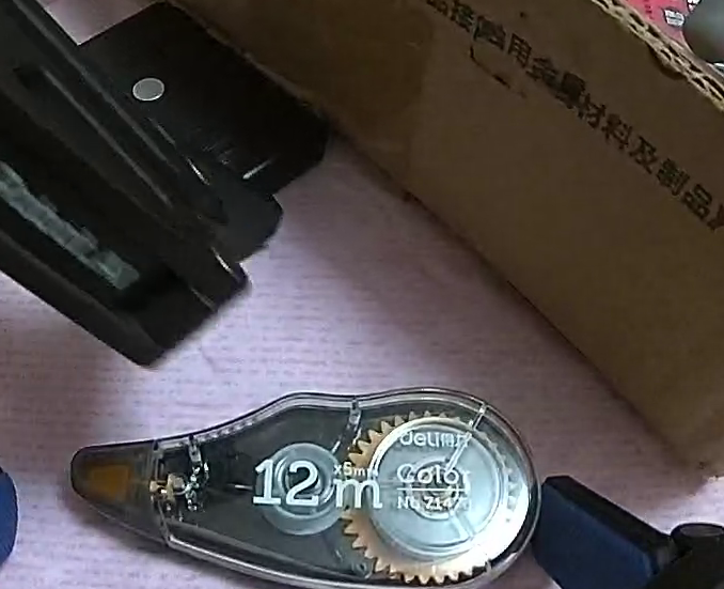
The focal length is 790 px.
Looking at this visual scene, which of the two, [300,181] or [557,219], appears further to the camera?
[300,181]

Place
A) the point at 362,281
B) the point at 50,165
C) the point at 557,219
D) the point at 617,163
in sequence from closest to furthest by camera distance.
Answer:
the point at 50,165
the point at 617,163
the point at 557,219
the point at 362,281

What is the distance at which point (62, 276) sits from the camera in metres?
0.095

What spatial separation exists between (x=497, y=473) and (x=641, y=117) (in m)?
0.065

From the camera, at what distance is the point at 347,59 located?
0.163 meters

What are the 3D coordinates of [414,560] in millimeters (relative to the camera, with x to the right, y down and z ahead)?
(10, 47, 135)

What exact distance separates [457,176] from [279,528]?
0.077 meters

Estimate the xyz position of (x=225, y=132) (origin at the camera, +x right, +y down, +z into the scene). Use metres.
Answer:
(-0.031, -0.038, 0.181)

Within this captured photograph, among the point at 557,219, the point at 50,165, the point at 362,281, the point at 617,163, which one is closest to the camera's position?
the point at 50,165

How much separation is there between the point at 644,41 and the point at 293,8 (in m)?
0.086

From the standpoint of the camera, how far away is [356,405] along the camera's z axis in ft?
0.476

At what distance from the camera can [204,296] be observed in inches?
4.07

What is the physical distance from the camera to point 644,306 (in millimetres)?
139

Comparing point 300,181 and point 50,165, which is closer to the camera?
point 50,165

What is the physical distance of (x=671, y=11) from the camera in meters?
0.190

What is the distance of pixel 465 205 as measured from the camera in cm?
16.3

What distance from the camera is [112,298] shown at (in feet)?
0.327

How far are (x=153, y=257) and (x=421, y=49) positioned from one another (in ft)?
0.228

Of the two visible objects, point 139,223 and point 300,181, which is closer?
point 139,223

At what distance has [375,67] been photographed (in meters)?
0.157

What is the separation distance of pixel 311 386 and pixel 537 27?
0.083 metres

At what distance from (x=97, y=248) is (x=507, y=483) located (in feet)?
0.266

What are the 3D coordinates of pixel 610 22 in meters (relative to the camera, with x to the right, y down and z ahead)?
(0.037, -0.039, 0.107)
